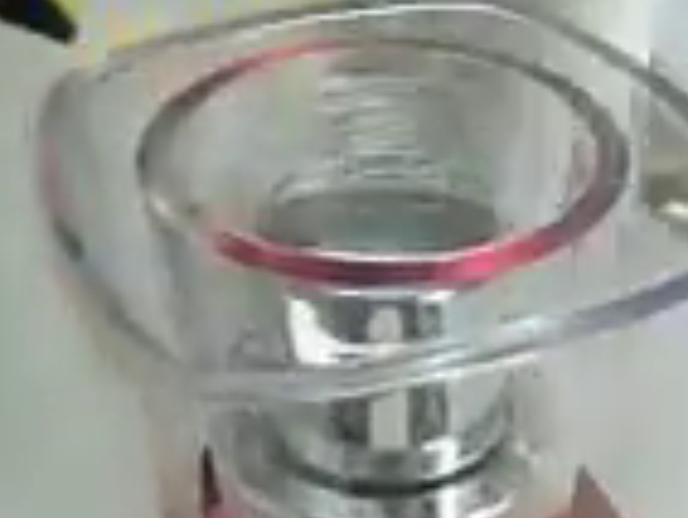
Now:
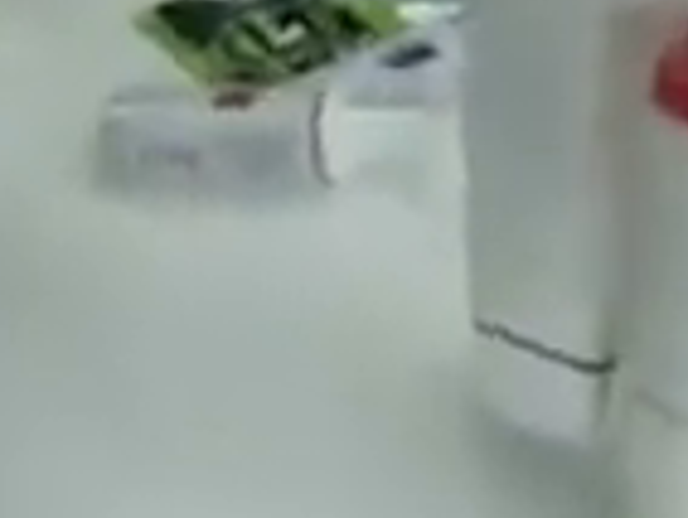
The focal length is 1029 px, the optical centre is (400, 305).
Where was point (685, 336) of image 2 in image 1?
out of view
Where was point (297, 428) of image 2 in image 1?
out of view
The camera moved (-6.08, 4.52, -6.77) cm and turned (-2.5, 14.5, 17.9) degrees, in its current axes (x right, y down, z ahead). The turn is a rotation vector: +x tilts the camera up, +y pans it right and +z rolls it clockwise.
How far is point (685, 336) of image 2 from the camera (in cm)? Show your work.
Match in image 1: out of view, so can't triangulate
Depth by eye ~ 19.4 cm
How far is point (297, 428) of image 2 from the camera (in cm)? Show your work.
Match in image 1: out of view, so can't triangulate
Depth by eye ~ 28.0 cm
